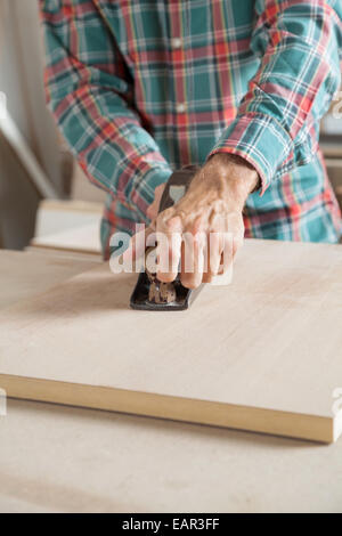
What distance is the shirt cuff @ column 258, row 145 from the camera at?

48.6 in or so.

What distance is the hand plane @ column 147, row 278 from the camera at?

48.1 in or so.

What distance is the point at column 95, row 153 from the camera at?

60.0 in or so.

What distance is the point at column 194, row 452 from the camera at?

36.8 in or so.

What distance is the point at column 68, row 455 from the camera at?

36.9 in or so.

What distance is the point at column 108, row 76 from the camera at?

62.1 in or so.

